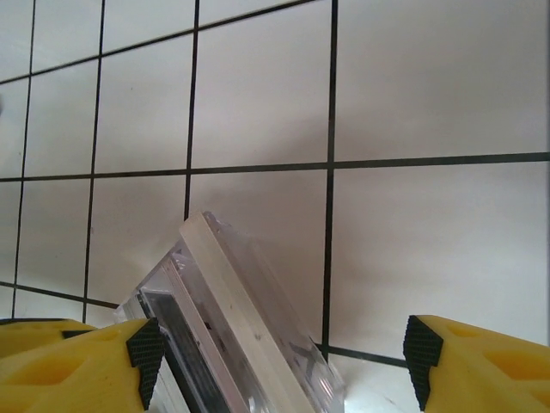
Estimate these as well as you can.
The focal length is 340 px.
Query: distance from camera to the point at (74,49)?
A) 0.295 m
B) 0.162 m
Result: A)
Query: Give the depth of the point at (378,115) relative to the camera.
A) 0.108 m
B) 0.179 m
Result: B)
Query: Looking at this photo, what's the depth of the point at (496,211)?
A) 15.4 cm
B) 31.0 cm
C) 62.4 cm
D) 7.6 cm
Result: A)
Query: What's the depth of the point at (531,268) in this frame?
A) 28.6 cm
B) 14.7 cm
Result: B)
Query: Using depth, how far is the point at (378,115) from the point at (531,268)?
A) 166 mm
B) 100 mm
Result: B)
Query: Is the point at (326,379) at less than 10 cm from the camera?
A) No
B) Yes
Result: A)
